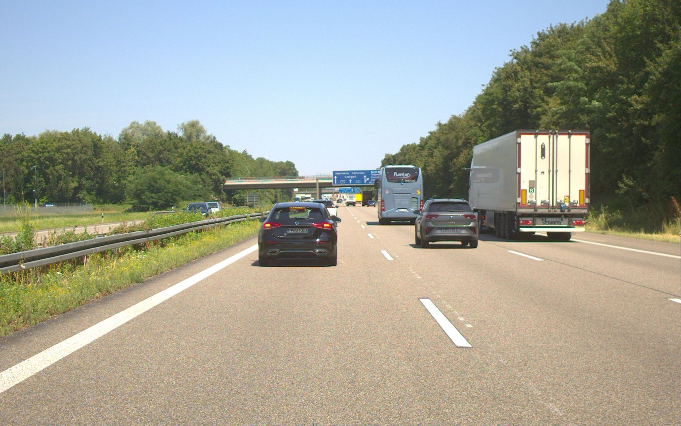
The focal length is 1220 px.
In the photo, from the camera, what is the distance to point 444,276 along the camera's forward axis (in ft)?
80.8

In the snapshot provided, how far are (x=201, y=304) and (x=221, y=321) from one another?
2.66 metres

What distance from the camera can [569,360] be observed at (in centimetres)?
1172

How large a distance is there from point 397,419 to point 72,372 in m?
3.54

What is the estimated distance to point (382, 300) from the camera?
18689mm

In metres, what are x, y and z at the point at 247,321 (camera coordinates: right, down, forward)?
(-1.14, 1.42, 15.36)

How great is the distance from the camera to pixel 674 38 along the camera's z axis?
73.1 m

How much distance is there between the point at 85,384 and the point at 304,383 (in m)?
1.82

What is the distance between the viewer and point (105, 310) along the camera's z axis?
55.0 feet

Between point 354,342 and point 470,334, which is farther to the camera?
point 470,334

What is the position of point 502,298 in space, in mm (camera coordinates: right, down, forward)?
(2603, 1410, 19253)

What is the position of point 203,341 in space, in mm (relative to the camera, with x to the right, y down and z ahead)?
(-1464, 1428, 13156)

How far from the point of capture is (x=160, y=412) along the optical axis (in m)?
8.82

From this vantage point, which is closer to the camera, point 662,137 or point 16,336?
point 16,336

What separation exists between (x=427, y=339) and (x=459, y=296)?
236 inches

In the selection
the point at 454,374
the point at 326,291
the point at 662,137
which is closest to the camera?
the point at 454,374

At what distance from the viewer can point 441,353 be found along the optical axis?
12.3 meters

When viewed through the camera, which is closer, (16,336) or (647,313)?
(16,336)

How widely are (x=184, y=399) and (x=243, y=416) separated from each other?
1049 mm

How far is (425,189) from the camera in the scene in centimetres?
7089

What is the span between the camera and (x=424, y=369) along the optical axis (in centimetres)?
1107

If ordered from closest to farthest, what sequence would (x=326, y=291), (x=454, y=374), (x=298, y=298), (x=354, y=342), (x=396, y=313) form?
1. (x=454, y=374)
2. (x=354, y=342)
3. (x=396, y=313)
4. (x=298, y=298)
5. (x=326, y=291)

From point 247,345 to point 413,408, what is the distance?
4.08 meters
